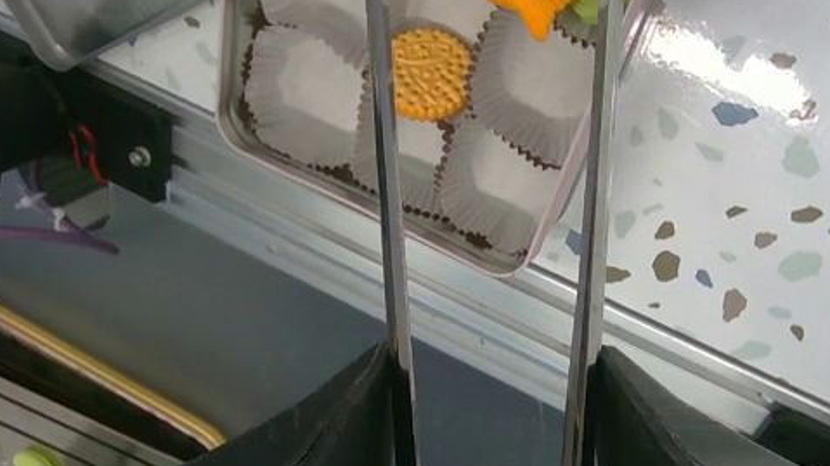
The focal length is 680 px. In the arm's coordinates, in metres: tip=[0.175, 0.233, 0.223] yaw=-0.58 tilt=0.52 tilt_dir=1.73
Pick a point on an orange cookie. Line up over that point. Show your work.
Orange cookie: pixel (430, 59)
Where the gripper would land: (661, 113)
Gap right in the image ≈ -0.107 m
Gap up in the image ≈ 0.022 m
Image right, in the arm's axes = (cos(yaw), sin(yaw)) = (cos(-0.58), sin(-0.58)) = (0.836, -0.548)
Image up, in the arm's axes = (-sin(yaw), cos(yaw)) = (0.548, 0.836)
Move = gap right × image right + gap up × image up = -0.107 × (0.836, -0.548) + 0.022 × (0.548, 0.836) = (-0.077, 0.077) m
New position = tip + move = (0.175, 0.233) + (-0.077, 0.077) = (0.098, 0.310) m
Distance to move = √((-0.077)² + 0.077²) = 0.109 m
Lined up already (within 0.02 m)? 0.109 ≥ 0.02, so no
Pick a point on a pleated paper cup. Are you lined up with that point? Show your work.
Pleated paper cup: pixel (300, 90)
Where the gripper would land: (661, 113)
Gap right in the image ≈ -0.200 m
Gap up in the image ≈ -0.004 m
Image right, in the arm's axes = (cos(yaw), sin(yaw)) = (cos(-0.58), sin(-0.58)) = (0.836, -0.548)
Image up, in the arm's axes = (-sin(yaw), cos(yaw)) = (0.548, 0.836)
Move = gap right × image right + gap up × image up = -0.200 × (0.836, -0.548) + (-0.004) × (0.548, 0.836) = (-0.169, 0.106) m
New position = tip + move = (0.175, 0.233) + (-0.169, 0.106) = (0.006, 0.339) m
Distance to move = √((-0.169)² + 0.106²) = 0.199 m
Lined up (within 0.02 m)? 0.199 ≥ 0.02, so no
